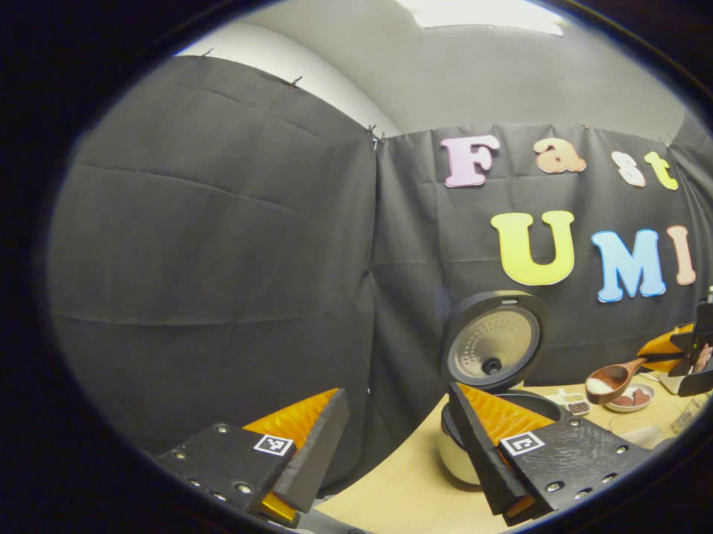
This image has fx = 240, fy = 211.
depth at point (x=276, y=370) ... 666mm
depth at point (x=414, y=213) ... 1049mm
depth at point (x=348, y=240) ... 1009mm
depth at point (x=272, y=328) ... 689mm
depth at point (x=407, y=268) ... 999mm
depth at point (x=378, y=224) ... 1119mm
